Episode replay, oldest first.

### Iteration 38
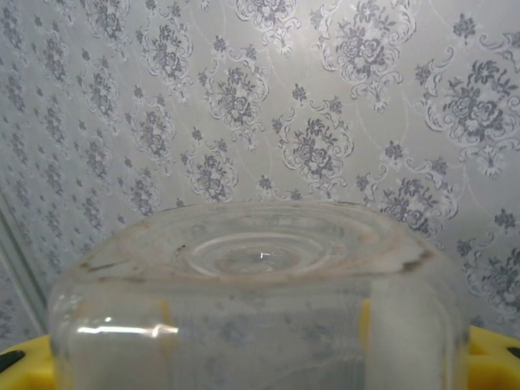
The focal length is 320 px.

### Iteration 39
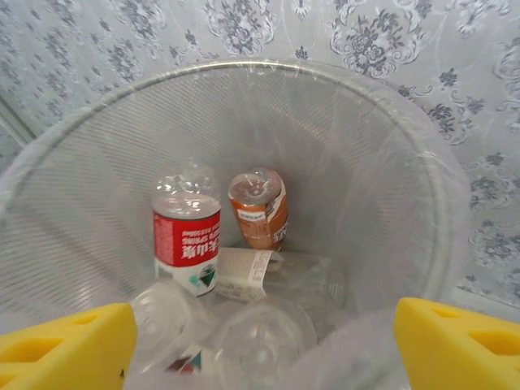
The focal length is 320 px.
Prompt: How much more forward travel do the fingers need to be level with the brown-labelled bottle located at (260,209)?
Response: 21.2cm

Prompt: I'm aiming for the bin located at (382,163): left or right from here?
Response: Right

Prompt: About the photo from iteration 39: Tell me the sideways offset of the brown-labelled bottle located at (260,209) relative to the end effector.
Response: Left 0.1cm

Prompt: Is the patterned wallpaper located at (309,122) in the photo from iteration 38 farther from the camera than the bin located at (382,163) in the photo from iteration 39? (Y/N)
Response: Y

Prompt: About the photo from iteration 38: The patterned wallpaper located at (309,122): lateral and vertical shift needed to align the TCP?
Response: Right 3.9cm, then up 1.5cm

